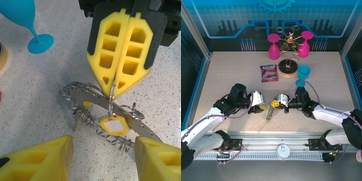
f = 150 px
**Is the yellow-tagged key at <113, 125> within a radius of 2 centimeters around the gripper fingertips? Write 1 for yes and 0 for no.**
0

